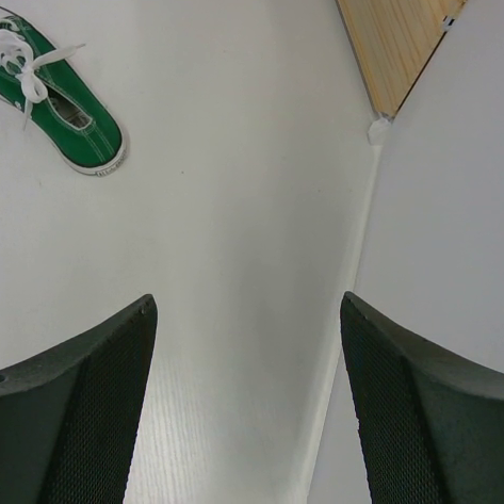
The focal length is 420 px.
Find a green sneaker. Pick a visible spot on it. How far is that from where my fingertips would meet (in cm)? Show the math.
Where the fingertips would meet: pixel (245, 302), depth ~ 14.9 cm
Green sneaker: pixel (13, 61), depth ~ 39.9 cm
Ahead = object depth - fingertip depth = 39.9 - 14.9 = 25.0 cm
Right of the fingertips ~ -22.7 cm
Down from the fingertips ~ -20.1 cm
Total distance = sqrt(ahead**2 + right**2 + down**2) = sqrt(25.0**2 + (-22.7)**2 + (-20.1)**2) = 39.3 cm
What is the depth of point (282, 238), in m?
0.44
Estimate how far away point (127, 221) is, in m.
0.43
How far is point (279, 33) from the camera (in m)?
0.51
